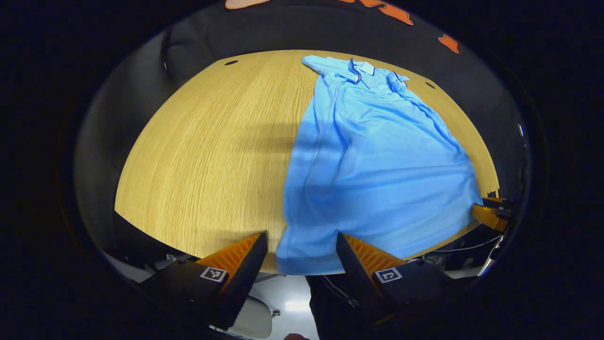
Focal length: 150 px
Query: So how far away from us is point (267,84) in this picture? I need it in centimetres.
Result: 27.8 centimeters
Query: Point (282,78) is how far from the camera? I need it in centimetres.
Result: 29.0 centimeters
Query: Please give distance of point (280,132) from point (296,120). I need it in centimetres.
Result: 3.8 centimeters
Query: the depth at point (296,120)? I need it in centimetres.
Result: 22.2 centimeters
